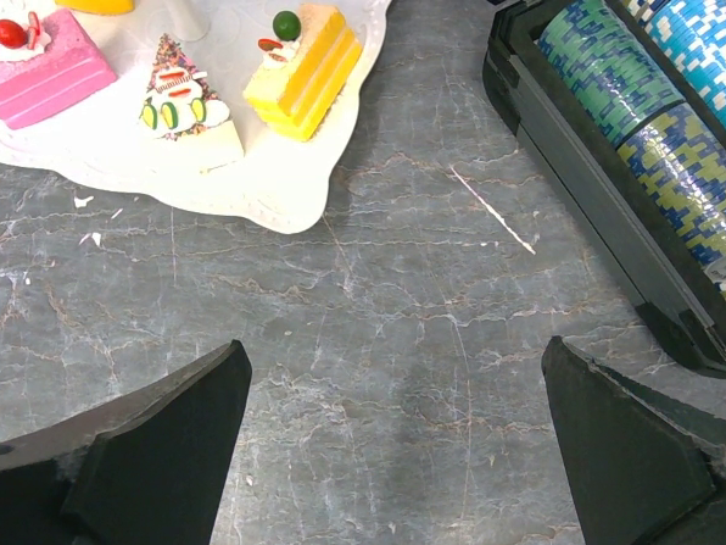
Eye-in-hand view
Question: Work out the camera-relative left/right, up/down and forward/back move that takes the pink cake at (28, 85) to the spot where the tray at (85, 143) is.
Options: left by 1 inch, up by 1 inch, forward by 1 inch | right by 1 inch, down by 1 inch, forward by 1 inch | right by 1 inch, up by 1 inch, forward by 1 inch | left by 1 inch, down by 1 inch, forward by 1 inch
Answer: right by 1 inch, down by 1 inch, forward by 1 inch

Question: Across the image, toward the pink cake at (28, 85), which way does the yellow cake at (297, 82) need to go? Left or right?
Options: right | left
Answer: left

